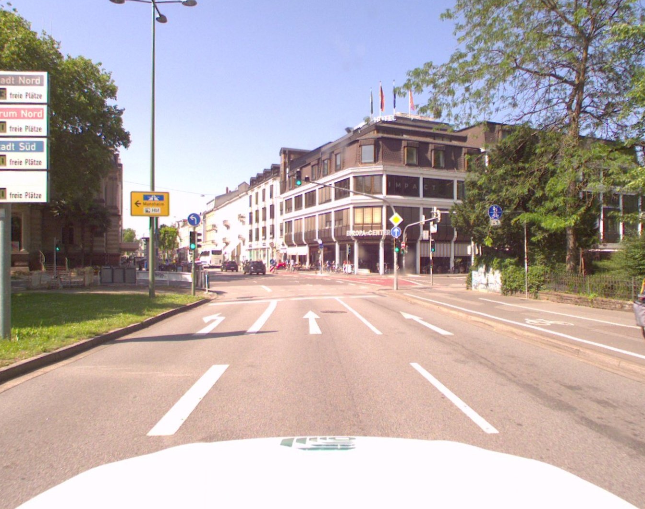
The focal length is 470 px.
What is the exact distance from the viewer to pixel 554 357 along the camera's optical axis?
7848 millimetres

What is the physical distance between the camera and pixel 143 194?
18.6m

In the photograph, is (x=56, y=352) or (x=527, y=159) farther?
(x=527, y=159)

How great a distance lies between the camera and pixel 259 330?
10.7 m

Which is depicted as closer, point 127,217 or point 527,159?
point 127,217

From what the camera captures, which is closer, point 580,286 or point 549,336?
point 549,336

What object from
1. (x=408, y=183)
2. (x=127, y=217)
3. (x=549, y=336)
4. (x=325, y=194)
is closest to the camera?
(x=549, y=336)

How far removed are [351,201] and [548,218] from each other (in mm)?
34186

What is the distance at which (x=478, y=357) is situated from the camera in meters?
7.70

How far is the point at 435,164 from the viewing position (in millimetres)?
57580

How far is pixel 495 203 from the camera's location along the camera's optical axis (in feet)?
73.7

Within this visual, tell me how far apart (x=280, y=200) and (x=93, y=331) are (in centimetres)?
6460

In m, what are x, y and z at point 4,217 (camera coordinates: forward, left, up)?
(17.08, 11.84, 1.34)

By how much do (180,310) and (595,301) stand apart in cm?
1351

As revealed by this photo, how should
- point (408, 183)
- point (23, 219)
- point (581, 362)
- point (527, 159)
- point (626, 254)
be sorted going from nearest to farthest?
1. point (581, 362)
2. point (626, 254)
3. point (527, 159)
4. point (23, 219)
5. point (408, 183)

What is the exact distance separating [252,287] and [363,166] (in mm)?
24965

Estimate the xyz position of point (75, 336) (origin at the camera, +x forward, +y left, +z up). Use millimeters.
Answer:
(9157, 4937, -1607)

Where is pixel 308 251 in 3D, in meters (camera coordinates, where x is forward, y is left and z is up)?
(63.66, 1.94, 0.37)

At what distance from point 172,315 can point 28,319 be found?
4180 millimetres

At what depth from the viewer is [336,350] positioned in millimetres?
8057

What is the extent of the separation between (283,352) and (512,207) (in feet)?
47.3

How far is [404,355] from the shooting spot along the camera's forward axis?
7762mm

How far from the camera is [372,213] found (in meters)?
49.9
